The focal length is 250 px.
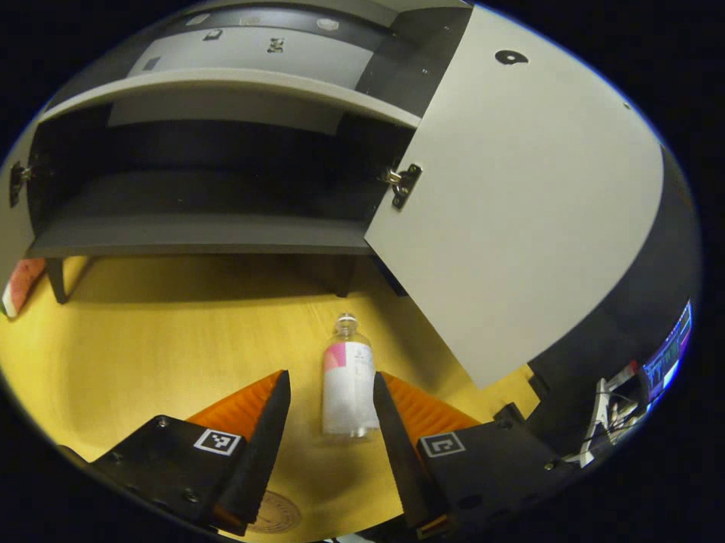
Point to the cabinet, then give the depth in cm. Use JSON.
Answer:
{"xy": [199, 227], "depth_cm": 21.9}

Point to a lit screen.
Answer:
(668, 357)

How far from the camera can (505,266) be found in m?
0.175

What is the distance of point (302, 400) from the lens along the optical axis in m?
0.239

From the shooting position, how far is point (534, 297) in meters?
0.153

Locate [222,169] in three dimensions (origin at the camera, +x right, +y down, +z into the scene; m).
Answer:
(-0.263, -0.230, 0.375)

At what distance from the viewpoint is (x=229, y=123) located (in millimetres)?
320

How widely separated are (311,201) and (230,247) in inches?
7.60

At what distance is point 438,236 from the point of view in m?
0.232

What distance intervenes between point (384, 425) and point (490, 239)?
0.176 m

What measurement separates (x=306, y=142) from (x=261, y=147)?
0.092 meters

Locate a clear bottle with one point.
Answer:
(347, 383)

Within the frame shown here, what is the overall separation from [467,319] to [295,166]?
0.456m

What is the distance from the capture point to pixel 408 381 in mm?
321

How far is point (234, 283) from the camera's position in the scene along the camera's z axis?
33.8cm

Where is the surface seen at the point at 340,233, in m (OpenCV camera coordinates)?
(-0.030, -0.058, 0.325)

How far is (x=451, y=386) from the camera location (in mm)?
338

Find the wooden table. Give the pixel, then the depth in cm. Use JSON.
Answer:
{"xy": [154, 357], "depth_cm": 18.9}

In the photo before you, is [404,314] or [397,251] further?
[404,314]

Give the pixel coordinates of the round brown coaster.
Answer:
[276,513]

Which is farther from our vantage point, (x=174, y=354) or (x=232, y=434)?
(x=174, y=354)

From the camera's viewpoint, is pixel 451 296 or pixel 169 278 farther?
pixel 169 278
